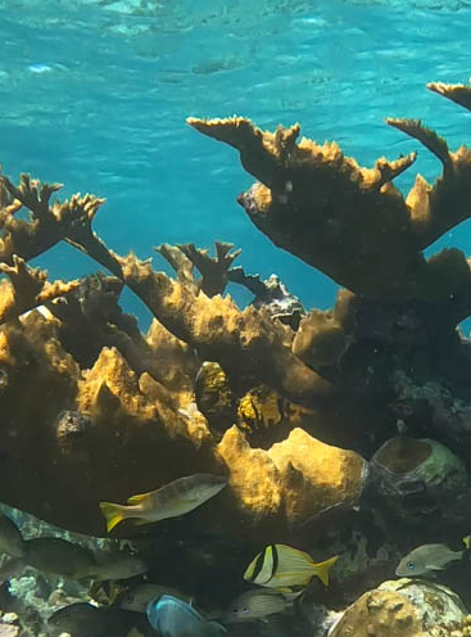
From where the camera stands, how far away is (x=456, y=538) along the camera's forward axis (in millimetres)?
5096

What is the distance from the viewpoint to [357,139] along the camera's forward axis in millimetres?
28708

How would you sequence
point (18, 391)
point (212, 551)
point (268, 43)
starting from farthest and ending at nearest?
point (268, 43), point (212, 551), point (18, 391)

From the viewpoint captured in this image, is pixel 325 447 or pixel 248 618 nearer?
pixel 248 618

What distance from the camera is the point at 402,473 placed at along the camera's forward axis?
189 inches

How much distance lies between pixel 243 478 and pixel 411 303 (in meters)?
1.96

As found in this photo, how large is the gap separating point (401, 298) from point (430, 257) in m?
0.44

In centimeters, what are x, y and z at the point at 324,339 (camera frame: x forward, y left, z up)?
(534, -72, -17)

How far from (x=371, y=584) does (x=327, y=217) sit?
8.96 ft

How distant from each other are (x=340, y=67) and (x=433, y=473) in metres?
19.2

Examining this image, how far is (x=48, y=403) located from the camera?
4.02m

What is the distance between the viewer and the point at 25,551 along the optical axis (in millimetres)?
4548

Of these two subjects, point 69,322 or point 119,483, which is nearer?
point 119,483

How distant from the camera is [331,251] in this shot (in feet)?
16.0

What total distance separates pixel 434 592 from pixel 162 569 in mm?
1918

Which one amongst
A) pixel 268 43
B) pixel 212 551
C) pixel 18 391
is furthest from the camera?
pixel 268 43

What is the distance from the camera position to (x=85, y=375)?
4.24 m

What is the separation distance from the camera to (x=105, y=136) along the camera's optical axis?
91.5 ft

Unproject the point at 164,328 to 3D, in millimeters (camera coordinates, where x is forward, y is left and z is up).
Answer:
(5933, 617, -84)

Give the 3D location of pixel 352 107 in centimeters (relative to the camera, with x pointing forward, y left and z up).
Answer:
(2504, -448, 809)

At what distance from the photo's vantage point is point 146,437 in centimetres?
416

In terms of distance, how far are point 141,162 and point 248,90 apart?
28.7ft
